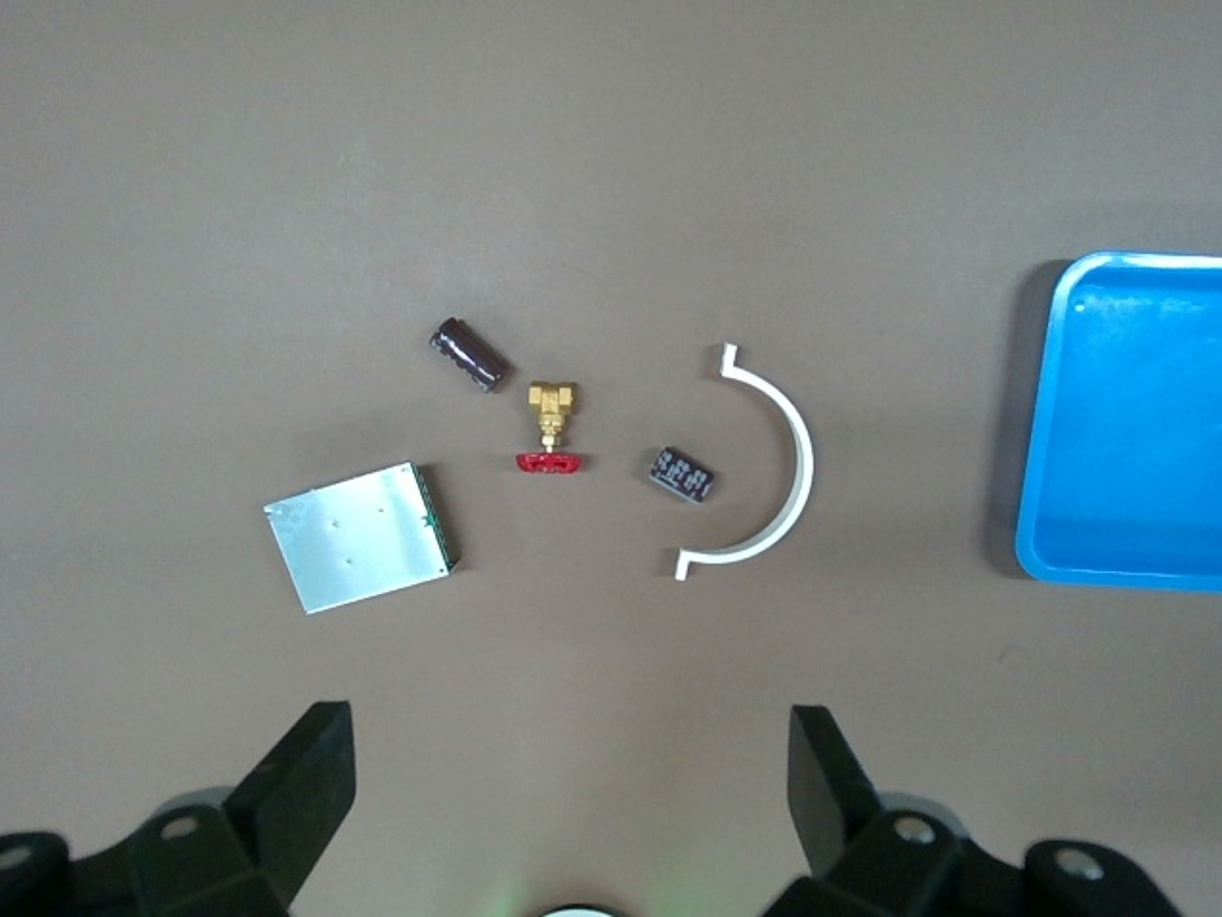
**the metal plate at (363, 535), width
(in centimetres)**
About 13.3 cm

